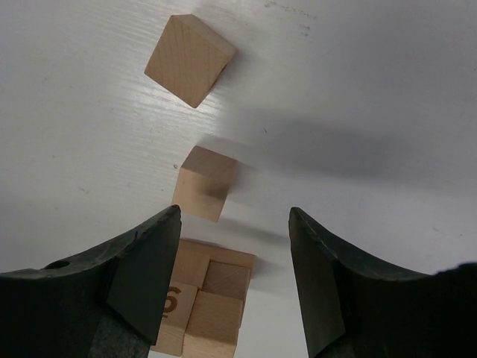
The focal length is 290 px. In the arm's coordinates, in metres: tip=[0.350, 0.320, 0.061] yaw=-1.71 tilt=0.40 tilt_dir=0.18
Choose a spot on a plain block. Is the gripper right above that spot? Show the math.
Plain block: pixel (211, 337)
Spot straight below the gripper: (246, 171)
Offset right in the picture ≈ -0.011 m
Offset up in the picture ≈ -0.068 m
Picture right, in the arm's axes = (cos(yaw), sin(yaw)) = (cos(-1.71), sin(-1.71)) = (-0.139, -0.990)
Picture up, in the arm's axes = (-sin(yaw), cos(yaw)) = (0.990, -0.139)
Move = offset right * picture right + offset up * picture up = -0.011 * (-0.139, -0.990) + (-0.068) * (0.990, -0.139) = (-0.066, 0.020) m
Target = tip + move = (0.350, 0.320) + (-0.066, 0.020) = (0.284, 0.340) m
Length of the move = sqrt((-0.066)^2 + 0.020^2) = 0.069 m
Lined up (within 0.02 m)? 0.069 >= 0.02, so no
